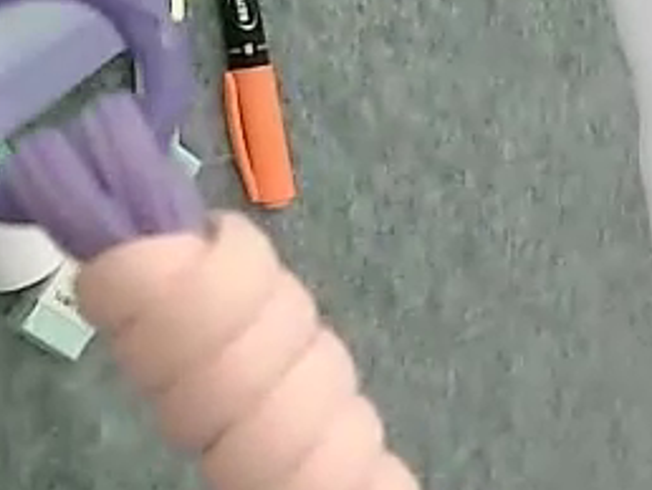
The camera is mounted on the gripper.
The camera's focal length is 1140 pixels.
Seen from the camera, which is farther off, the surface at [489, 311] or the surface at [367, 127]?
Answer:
surface at [489, 311]
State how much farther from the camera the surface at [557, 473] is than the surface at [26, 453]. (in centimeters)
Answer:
19.9
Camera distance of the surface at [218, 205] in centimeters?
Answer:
33.9
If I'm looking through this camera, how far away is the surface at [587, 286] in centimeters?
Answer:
50.8
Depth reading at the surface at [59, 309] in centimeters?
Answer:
28.4
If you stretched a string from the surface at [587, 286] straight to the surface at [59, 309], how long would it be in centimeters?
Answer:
28.8
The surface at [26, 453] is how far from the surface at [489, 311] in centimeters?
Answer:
20.8
